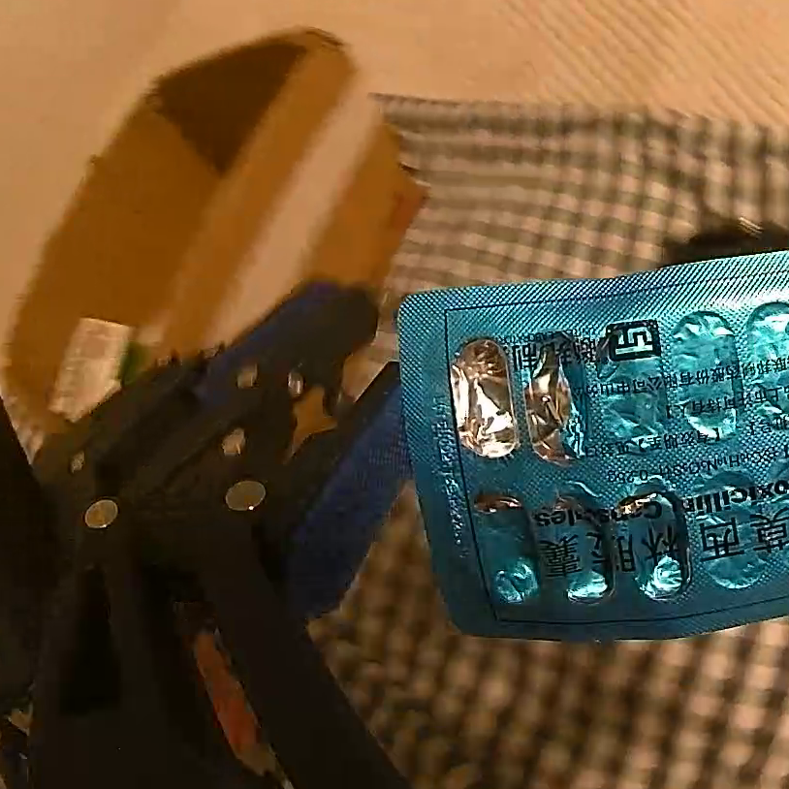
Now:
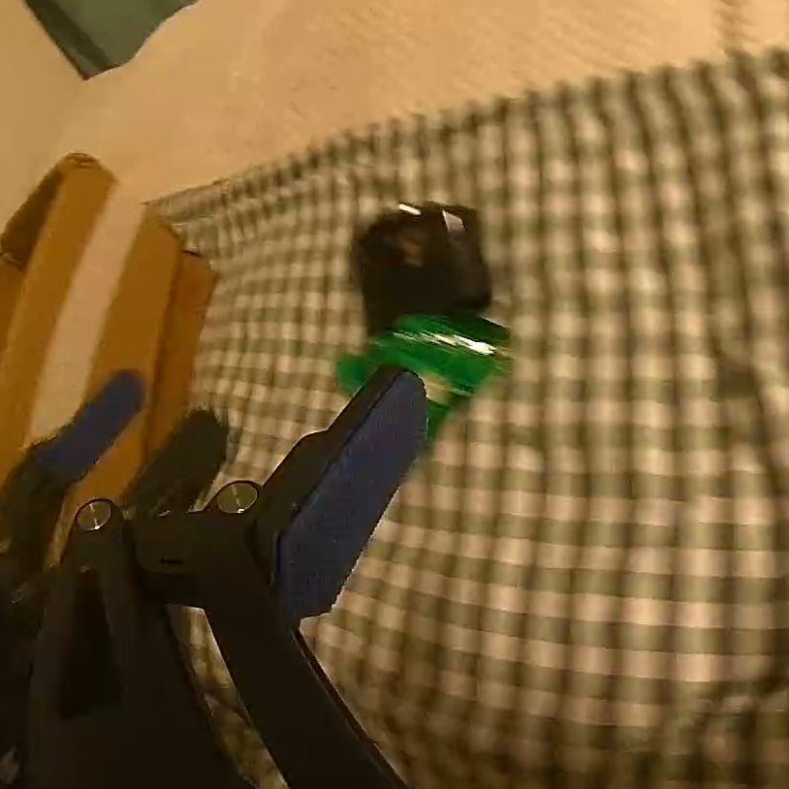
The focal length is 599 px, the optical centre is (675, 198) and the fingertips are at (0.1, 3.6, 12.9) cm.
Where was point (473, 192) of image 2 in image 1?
out of view
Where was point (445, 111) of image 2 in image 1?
[762, 129]
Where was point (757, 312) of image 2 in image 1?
out of view
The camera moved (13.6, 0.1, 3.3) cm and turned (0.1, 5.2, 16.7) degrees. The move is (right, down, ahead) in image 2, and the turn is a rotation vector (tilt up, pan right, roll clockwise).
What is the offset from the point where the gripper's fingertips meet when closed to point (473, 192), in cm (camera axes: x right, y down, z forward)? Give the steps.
Same point in image 1: out of view, so can't triangulate
Depth by eye ≈ 29.4 cm
Right of the camera ≈ -10.3 cm
Down from the camera ≈ -0.3 cm
Offset = (right, down, depth) - fingertips = (-10.3, -0.3, 29.4) - (0.1, 3.6, 12.9) = (-10.4, -3.9, 16.5) cm
Is that point where the fingertips would close? no
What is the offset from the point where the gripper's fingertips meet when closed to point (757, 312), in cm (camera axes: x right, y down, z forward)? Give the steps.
Same point in image 1: out of view, so can't triangulate
Depth by eye ≈ 22.3 cm
Right of the camera = (x - centre x) * depth / focal length = (757 - 675) * 22.3 / 599 = 3.1 cm
Down from the camera = (y - centre y) * depth / focal length = (312 - 198) * 22.3 / 599 = 4.2 cm
Offset = (right, down, depth) - fingertips = (3.1, 4.2, 22.3) - (0.1, 3.6, 12.9) = (3.0, 0.6, 9.4) cm
Is that point where the fingertips would close? no
